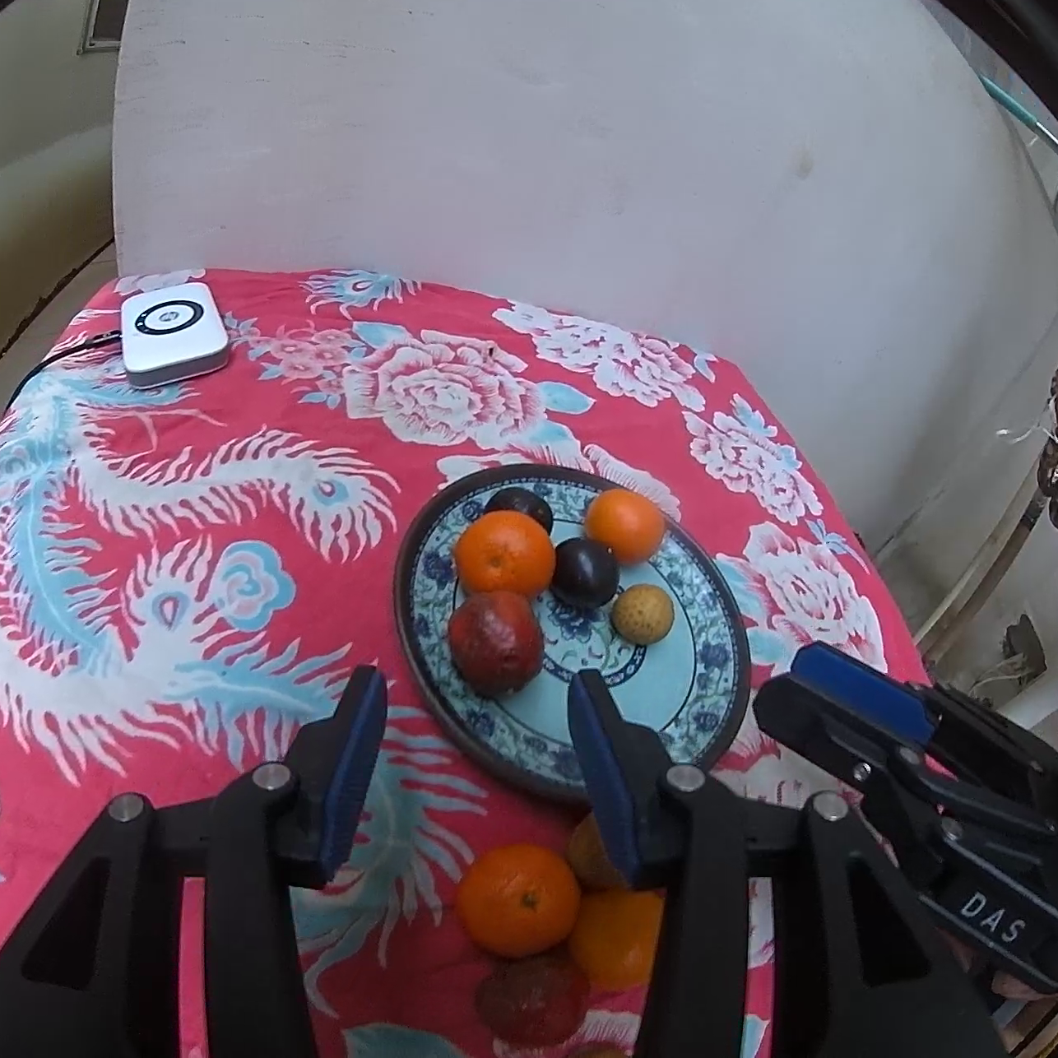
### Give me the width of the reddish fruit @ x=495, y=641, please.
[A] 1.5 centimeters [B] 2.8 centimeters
B

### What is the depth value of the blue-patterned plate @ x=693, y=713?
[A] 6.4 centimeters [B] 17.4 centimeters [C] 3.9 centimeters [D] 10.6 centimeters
B

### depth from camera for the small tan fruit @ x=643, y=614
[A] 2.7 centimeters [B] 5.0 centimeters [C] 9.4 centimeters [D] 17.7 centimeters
D

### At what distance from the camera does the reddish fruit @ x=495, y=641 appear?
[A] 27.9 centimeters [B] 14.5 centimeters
B

